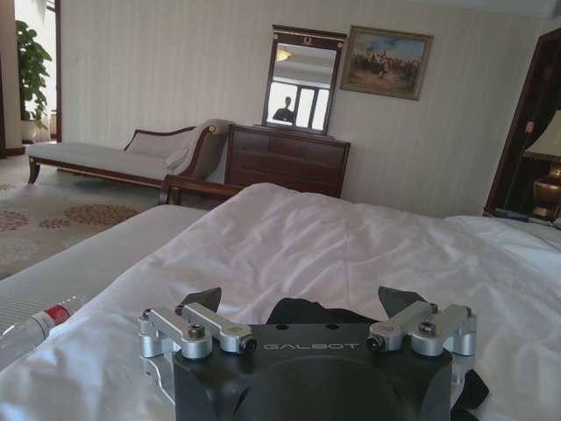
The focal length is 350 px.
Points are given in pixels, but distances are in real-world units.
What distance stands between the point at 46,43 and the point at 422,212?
4.858m

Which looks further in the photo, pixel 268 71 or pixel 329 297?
pixel 268 71

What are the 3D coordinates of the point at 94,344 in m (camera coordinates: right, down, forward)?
(-0.248, 0.171, 0.455)

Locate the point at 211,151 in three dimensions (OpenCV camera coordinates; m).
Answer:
(-0.658, -0.605, 3.259)

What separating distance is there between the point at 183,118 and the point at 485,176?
3211mm

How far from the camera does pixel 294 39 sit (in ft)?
11.032

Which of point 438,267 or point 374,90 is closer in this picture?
point 438,267

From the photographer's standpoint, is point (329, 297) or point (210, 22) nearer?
point (329, 297)

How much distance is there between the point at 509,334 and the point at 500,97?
11.061 feet

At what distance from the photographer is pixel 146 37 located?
3560 millimetres

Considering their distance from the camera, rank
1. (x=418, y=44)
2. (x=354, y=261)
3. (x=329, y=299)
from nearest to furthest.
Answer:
1. (x=329, y=299)
2. (x=354, y=261)
3. (x=418, y=44)

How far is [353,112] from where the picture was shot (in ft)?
11.525

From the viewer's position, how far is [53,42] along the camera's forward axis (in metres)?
3.706

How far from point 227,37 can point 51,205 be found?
2.283 meters

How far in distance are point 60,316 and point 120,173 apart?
2.825 metres

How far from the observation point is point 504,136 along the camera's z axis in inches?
133.73

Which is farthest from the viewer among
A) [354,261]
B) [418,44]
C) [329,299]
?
[418,44]

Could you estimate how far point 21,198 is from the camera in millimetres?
2905

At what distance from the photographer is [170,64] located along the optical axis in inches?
141.73

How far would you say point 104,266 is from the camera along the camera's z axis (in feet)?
3.558

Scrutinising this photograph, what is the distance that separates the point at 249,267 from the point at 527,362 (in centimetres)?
58.5

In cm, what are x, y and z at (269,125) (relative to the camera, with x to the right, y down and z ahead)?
(-12.5, -93.4, 360.6)

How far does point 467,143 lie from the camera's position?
345.4cm
